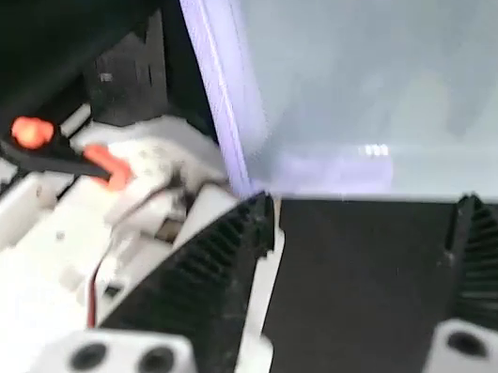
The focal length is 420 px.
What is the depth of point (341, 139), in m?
0.174
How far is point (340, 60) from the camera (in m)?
0.154
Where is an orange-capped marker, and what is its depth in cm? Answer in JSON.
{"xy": [97, 152], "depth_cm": 17.6}
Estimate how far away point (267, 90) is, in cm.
16.5
